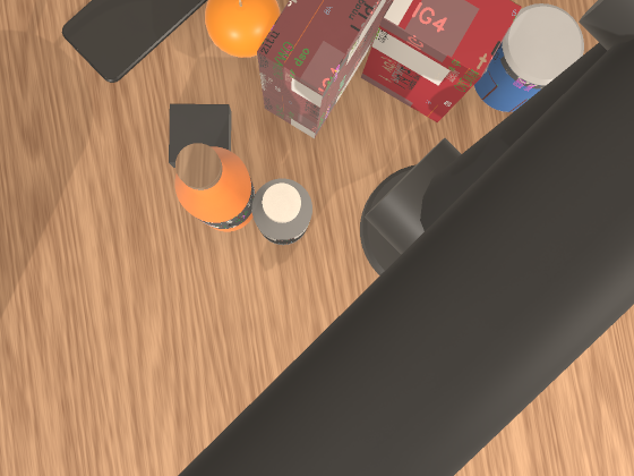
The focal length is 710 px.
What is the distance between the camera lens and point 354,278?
71.0 centimetres

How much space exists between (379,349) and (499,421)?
0.168 ft

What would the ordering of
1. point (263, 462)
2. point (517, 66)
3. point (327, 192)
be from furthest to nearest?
point (327, 192)
point (517, 66)
point (263, 462)

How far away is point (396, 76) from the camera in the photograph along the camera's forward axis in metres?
0.659

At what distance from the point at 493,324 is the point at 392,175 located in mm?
455

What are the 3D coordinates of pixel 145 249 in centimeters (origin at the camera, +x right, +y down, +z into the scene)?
(-16.9, 1.2, 70.3)

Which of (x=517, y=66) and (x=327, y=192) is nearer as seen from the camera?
(x=517, y=66)

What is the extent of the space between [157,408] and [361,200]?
28.7cm

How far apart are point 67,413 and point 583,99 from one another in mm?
596

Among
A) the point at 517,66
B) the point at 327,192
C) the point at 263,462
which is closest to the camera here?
the point at 263,462

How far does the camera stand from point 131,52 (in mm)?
705

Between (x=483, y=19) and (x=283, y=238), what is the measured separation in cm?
23.9

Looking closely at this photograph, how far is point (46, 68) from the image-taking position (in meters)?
0.709

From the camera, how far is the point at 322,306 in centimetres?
70.7

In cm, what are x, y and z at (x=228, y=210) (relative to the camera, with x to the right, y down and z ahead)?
(-7.0, -2.2, 56.0)

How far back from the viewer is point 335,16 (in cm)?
53.8

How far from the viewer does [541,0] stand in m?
0.734

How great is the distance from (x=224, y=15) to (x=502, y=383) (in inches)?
19.94

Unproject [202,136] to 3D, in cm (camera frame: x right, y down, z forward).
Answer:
(-11.0, -9.7, 68.1)

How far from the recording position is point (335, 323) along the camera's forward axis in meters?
0.274

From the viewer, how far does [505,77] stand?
2.103 feet
